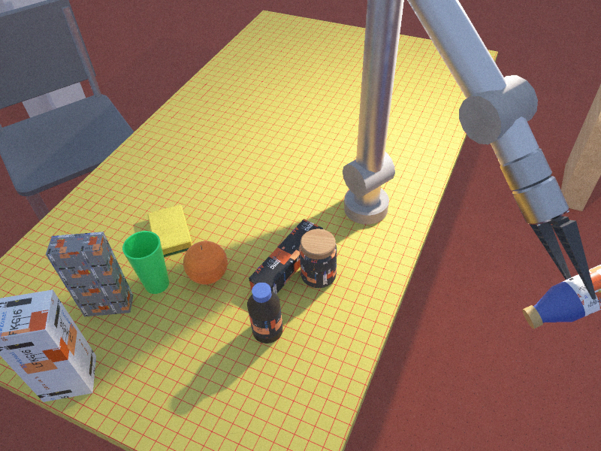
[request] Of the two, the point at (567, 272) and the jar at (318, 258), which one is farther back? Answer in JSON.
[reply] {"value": "jar at (318, 258)"}
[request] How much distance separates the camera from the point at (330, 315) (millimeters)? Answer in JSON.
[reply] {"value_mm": 934}
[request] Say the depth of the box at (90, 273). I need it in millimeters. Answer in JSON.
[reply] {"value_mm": 863}
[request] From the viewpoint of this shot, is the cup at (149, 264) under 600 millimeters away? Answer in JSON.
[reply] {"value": false}
